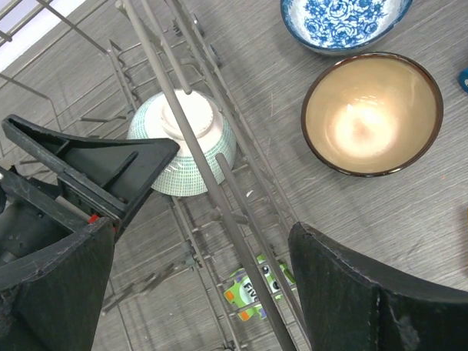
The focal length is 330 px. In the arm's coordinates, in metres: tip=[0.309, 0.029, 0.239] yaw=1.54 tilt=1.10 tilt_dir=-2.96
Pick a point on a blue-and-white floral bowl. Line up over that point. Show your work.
Blue-and-white floral bowl: pixel (336, 27)
Spot straight below the gripper: (285, 242)
Gap right in the image ≈ 0.067 m
Gap up in the image ≈ 0.225 m
Image right, in the arm's axes = (cos(yaw), sin(yaw)) = (cos(1.54), sin(1.54)) = (0.031, 1.000)
Image up, in the arm's axes = (-sin(yaw), cos(yaw)) = (-1.000, 0.031)
Move = gap right × image right + gap up × image up = 0.067 × (0.031, 1.000) + 0.225 × (-1.000, 0.031) = (-0.223, 0.074) m
Goal = tip + move = (0.309, 0.029) + (-0.223, 0.074) = (0.086, 0.103) m
Length of the move = √((-0.223)² + 0.074²) = 0.235 m
Lined up before moving (within 0.02 m)? 0.235 ≥ 0.02, so no
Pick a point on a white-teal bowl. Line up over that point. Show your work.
White-teal bowl: pixel (153, 125)
Spot straight below the gripper: (285, 242)
Gap right in the image ≈ -0.091 m
Gap up in the image ≈ 0.099 m
Image right, in the arm's axes = (cos(yaw), sin(yaw)) = (cos(1.54), sin(1.54)) = (0.031, 1.000)
Image up, in the arm's axes = (-sin(yaw), cos(yaw)) = (-1.000, 0.031)
Move = gap right × image right + gap up × image up = -0.091 × (0.031, 1.000) + 0.099 × (-1.000, 0.031) = (-0.102, -0.088) m
Goal = tip + move = (0.309, 0.029) + (-0.102, -0.088) = (0.207, -0.059) m
Length of the move = √((-0.102)² + (-0.088)²) = 0.135 m
Lined up before moving (within 0.02 m)? 0.135 ≥ 0.02, so no
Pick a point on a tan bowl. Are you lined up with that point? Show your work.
Tan bowl: pixel (373, 111)
Spot straight below the gripper: (285, 242)
Gap right in the image ≈ 0.093 m
Gap up in the image ≈ 0.124 m
Image right, in the arm's axes = (cos(yaw), sin(yaw)) = (cos(1.54), sin(1.54)) = (0.031, 1.000)
Image up, in the arm's axes = (-sin(yaw), cos(yaw)) = (-1.000, 0.031)
Move = gap right × image right + gap up × image up = 0.093 × (0.031, 1.000) + 0.124 × (-1.000, 0.031) = (-0.121, 0.097) m
Goal = tip + move = (0.309, 0.029) + (-0.121, 0.097) = (0.188, 0.126) m
Length of the move = √((-0.121)² + 0.097²) = 0.155 m
Lined up (within 0.02 m)? 0.155 ≥ 0.02, so no
